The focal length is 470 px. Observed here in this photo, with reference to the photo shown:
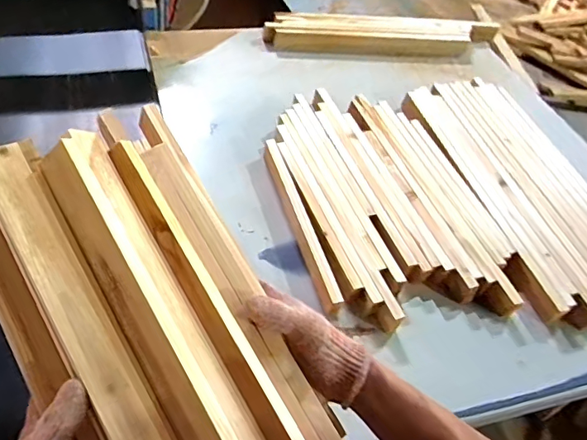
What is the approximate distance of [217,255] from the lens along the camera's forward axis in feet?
1.505

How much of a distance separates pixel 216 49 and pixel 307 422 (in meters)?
0.802

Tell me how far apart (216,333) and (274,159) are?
0.432 metres

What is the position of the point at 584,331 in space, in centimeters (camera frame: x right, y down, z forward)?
(40.8, 15.8, 74.4)

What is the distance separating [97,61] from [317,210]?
22.76 inches

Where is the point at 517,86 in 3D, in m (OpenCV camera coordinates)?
(0.512, -0.314, 1.173)

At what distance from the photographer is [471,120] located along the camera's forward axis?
94.4 cm

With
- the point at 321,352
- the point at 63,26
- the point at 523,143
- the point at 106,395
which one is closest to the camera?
the point at 106,395

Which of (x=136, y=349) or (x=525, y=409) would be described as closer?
(x=136, y=349)

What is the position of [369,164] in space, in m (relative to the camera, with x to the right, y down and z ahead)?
(0.126, -0.096, 0.834)

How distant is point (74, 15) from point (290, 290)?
91.2cm

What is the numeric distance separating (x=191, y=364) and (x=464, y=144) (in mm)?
707

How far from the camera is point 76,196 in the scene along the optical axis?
395mm

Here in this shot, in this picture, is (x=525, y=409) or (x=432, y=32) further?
(x=432, y=32)

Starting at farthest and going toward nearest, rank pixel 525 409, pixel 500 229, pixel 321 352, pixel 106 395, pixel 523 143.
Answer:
pixel 523 143 > pixel 500 229 > pixel 525 409 > pixel 321 352 > pixel 106 395

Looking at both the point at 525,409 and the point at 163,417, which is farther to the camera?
the point at 525,409

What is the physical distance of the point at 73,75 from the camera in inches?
35.79

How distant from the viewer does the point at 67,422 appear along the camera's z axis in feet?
1.130

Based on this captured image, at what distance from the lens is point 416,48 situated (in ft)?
3.699

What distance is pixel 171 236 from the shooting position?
1.405 feet

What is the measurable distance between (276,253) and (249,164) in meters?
0.184

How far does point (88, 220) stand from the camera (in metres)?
0.393

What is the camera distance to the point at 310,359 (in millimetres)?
456
